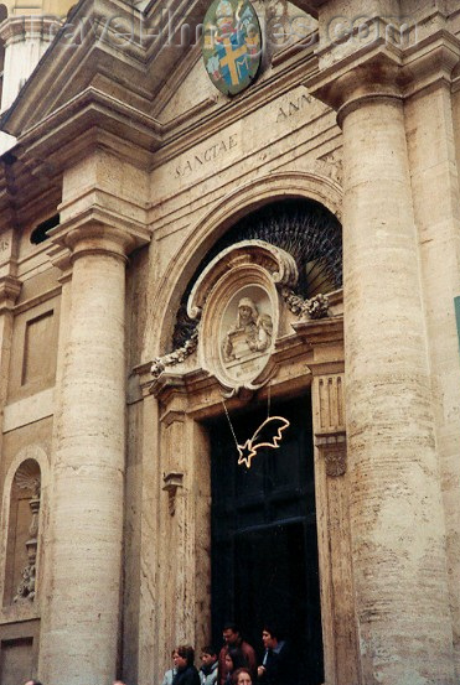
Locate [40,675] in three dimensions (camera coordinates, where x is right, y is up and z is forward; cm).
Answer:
(-201, -354, 1079)

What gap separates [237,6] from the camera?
40.0 feet

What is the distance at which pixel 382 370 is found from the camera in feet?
27.3

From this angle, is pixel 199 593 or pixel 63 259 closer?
pixel 199 593

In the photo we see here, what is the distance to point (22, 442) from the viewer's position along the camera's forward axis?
13.3 meters

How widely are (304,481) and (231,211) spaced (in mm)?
3319

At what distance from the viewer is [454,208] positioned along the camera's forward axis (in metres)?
8.82

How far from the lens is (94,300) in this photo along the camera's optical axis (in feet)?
39.6

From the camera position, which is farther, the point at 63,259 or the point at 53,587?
the point at 63,259

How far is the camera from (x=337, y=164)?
1059cm

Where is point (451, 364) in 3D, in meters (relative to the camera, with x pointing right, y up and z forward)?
(1.83, -0.18, 8.36)

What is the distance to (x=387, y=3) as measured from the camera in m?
9.60

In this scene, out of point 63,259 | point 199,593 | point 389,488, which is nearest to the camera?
point 389,488

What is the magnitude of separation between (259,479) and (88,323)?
2.82 m

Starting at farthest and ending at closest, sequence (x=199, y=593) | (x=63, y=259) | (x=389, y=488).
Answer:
(x=63, y=259)
(x=199, y=593)
(x=389, y=488)

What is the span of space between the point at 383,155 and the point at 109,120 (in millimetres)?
4671

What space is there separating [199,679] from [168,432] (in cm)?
346

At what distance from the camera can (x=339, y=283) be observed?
34.3 ft

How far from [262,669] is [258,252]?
4.51 meters

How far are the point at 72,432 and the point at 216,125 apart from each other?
4075mm

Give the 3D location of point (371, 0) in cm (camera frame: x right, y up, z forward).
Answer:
(133, 322, 951)

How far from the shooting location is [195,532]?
35.7ft

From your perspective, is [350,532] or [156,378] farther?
[156,378]
